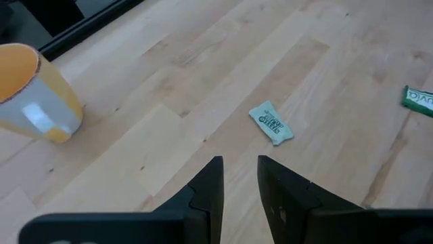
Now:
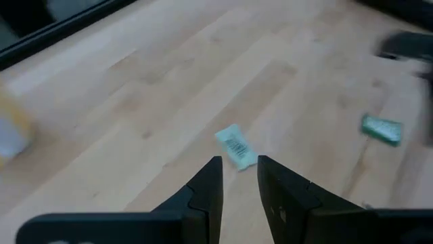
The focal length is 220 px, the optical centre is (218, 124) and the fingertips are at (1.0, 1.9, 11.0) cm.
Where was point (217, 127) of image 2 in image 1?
[251, 105]
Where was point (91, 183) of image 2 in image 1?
[136, 159]
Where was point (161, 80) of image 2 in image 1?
[193, 63]
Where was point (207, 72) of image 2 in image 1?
[237, 53]
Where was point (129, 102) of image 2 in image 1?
[164, 85]
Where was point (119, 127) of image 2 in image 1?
[157, 109]
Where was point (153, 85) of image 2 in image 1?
[186, 68]
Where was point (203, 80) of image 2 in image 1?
[234, 61]
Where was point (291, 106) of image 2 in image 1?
[324, 82]
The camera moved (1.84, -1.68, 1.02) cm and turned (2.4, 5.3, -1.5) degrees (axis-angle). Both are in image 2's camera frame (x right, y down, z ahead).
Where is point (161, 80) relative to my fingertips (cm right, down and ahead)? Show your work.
Same point in image 1: (193, 63)
Lens distortion: small
With the camera's turn undone = (193, 63) rotated by (-2.4, -5.3, 1.5) degrees = (174, 71)
Parallax in x = 174 - 161 = 13 px
Pixels from centre = 174 - 218 = -44 px
Depth = (focal length * move right - pixels from centre * move ahead) / parallax = (220 * 1.84 - (-44) * 1.02) / 13 = (404.8 - (-44.88)) / 13 = 449.68 / 13 = 34.6 cm
Right of the camera = (x - centre x) * depth / focal length = (161 - 218) * 34.6 / 220 = -9.0 cm
Down from the camera = (y - centre y) * depth / focal length = (80 - 124) * 34.6 / 220 = -6.9 cm
From the fingertips = (right, down, depth) - fingertips = (-9.0, -6.9, 34.6) - (1.0, 1.9, 11.0) = (-10.0, -8.8, 23.6) cm
Would the fingertips close on that exact spot? no
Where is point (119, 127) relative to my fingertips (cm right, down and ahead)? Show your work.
Same point in image 1: (157, 109)
Lens distortion: small
With the camera's turn undone = (157, 109) rotated by (-2.4, -5.3, 1.5) degrees = (135, 116)
Parallax in x = 135 - 119 = 16 px
Pixels from centre = 135 - 218 = -83 px
Depth = (focal length * move right - pixels from centre * move ahead) / parallax = (220 * 1.84 - (-83) * 1.02) / 16 = (404.8 - (-84.66)) / 16 = 489.46 / 16 = 30.6 cm
Right of the camera = (x - centre x) * depth / focal length = (119 - 218) * 30.6 / 220 = -13.8 cm
Down from the camera = (y - centre y) * depth / focal length = (127 - 124) * 30.6 / 220 = 0.4 cm
From the fingertips = (right, down, depth) - fingertips = (-13.8, 0.4, 30.6) - (1.0, 1.9, 11.0) = (-14.8, -1.5, 19.6) cm
Would the fingertips close on that exact spot? no
